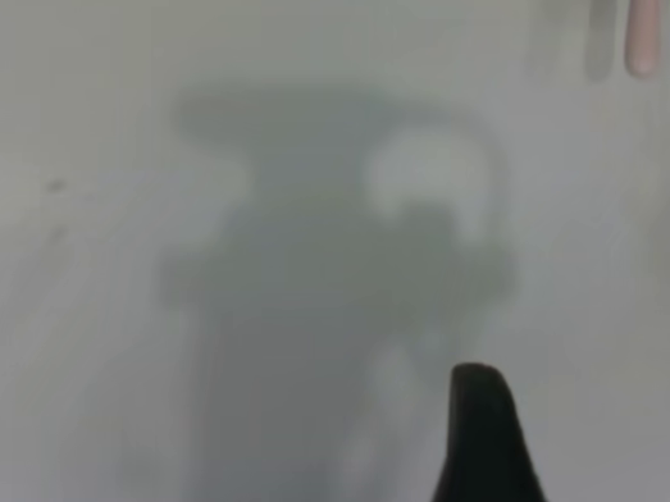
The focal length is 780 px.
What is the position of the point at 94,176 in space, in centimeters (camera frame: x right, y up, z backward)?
(-11.0, 3.4, -36.2)

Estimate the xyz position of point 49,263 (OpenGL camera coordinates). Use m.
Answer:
(-0.131, -0.006, -0.365)

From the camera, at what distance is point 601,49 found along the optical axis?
14.12 inches

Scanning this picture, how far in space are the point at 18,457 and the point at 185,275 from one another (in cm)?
11.5

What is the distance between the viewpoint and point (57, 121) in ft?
1.182

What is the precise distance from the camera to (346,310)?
368 millimetres

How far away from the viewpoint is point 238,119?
0.360 m

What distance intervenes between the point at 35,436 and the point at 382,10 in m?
0.254

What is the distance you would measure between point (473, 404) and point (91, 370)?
0.296 metres

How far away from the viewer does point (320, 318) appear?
0.368 meters

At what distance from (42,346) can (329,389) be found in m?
0.134

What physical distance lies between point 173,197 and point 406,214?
4.25 inches

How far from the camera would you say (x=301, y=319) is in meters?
0.368

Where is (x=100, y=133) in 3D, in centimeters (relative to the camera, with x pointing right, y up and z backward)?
(-10.7, 5.4, -36.1)

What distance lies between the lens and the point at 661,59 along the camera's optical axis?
0.359 m

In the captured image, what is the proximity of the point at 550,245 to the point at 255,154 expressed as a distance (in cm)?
14.3

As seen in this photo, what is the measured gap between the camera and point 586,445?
37.4cm

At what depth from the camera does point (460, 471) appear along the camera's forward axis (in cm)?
9.0
